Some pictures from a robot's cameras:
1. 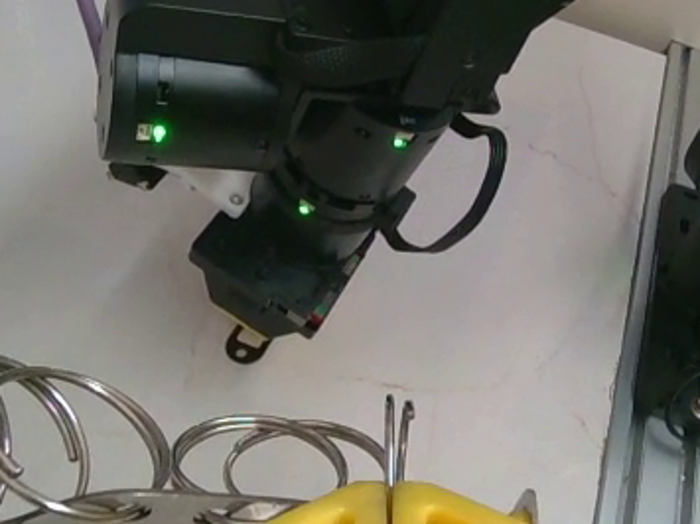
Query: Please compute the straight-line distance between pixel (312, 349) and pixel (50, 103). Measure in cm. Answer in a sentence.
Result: They're about 26.0 cm apart.
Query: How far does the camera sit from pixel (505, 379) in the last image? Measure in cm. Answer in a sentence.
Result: It's roughly 43.4 cm from the lens.
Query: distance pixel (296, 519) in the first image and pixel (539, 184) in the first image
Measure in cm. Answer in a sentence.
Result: That's roughly 48.9 cm.
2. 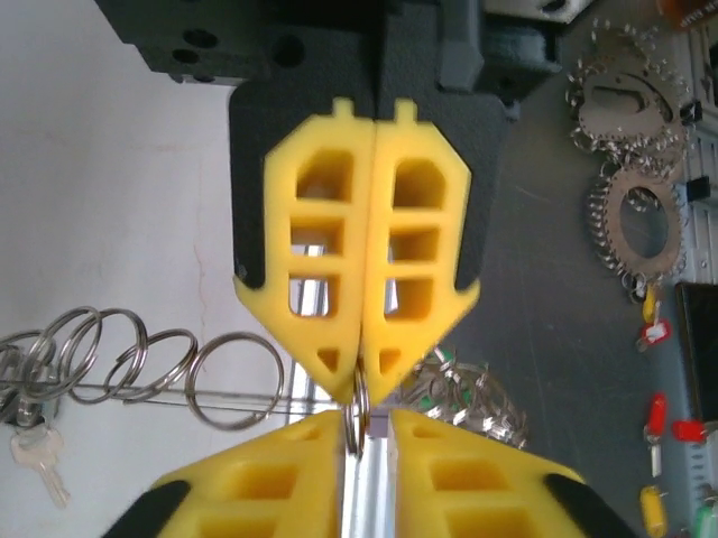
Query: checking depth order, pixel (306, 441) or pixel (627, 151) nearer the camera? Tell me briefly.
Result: Should be pixel (306, 441).
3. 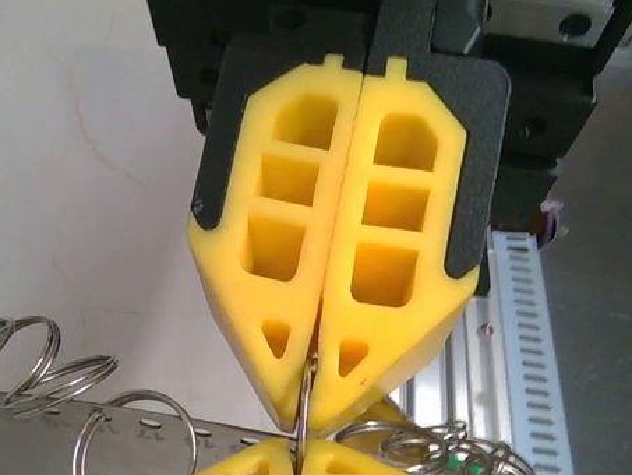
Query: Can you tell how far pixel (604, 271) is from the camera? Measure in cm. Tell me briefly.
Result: Estimated at 47.6 cm.
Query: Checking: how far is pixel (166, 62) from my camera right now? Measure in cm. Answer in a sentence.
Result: It's about 58.3 cm away.
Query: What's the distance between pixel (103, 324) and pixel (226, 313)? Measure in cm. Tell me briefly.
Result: Roughly 33.7 cm in a straight line.
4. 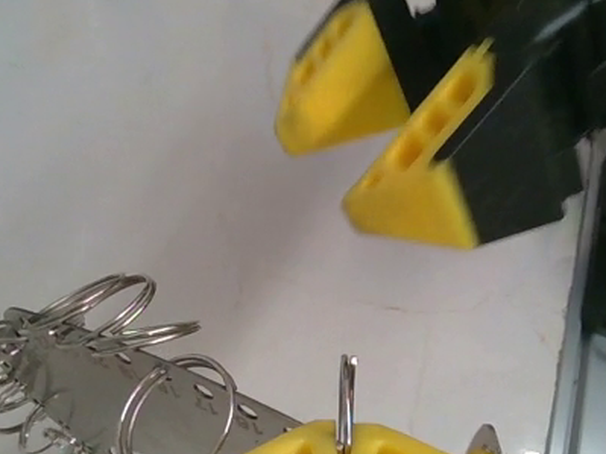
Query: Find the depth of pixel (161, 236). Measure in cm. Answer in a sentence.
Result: It's about 43.6 cm away.
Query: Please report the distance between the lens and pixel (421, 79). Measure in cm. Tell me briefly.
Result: 24.6 cm from the camera.
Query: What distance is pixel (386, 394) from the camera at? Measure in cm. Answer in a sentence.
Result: The camera is 37.5 cm from pixel (386, 394).
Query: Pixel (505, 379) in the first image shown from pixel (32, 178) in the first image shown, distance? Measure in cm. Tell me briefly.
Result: Close to 31.1 cm.
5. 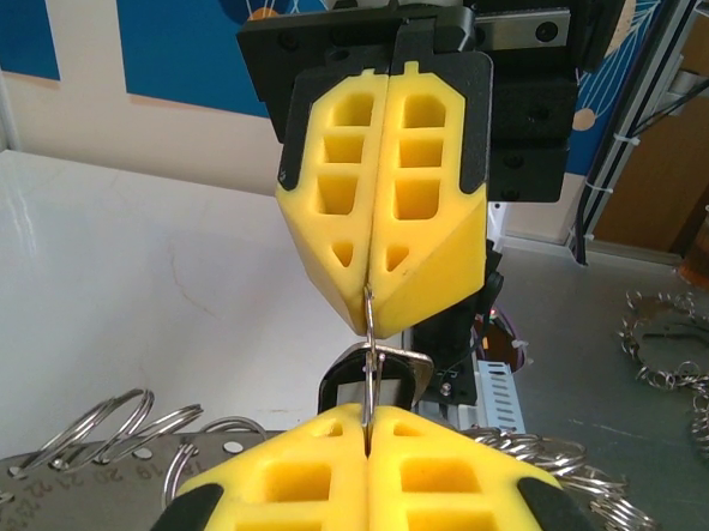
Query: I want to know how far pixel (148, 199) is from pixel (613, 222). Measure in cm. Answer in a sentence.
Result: I'd say 78.7 cm.
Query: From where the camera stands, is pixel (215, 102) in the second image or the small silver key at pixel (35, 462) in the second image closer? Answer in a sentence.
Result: The small silver key at pixel (35, 462) in the second image is nearer.
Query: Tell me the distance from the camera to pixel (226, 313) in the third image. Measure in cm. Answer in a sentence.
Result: It's 9.3 cm away.
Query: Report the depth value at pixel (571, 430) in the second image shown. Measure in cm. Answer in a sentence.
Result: I'd estimate 43.5 cm.
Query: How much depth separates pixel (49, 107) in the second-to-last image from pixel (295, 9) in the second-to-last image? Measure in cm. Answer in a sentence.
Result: The gap is 12.3 cm.
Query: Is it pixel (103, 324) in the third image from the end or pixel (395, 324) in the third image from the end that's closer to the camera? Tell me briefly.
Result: Closer: pixel (395, 324) in the third image from the end
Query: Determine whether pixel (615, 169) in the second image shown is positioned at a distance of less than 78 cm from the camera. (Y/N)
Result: Y
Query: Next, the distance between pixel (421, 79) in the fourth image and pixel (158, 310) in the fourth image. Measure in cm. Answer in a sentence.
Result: It's about 23.9 cm.
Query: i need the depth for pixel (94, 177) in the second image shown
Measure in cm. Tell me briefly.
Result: Depth: 31.2 cm.
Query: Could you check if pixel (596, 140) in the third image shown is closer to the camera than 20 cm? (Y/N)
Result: N
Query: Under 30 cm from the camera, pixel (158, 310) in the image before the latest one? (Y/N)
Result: N
